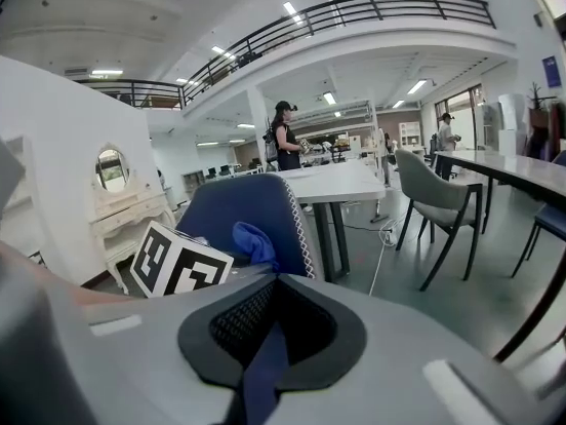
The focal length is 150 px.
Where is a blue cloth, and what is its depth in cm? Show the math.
Pixel: (250, 239)
Endpoints: (247, 254), (268, 237)
Apparent size = √((268 − 247)² + (254 − 237)²) = 27 px
Actual size ≈ 4.8 cm
Depth = focal length × actual size / apparent size = 150 × 4.8 / 27 = 26.7 cm
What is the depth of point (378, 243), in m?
1.202
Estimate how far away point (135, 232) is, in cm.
165.7
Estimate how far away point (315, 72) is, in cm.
276.8
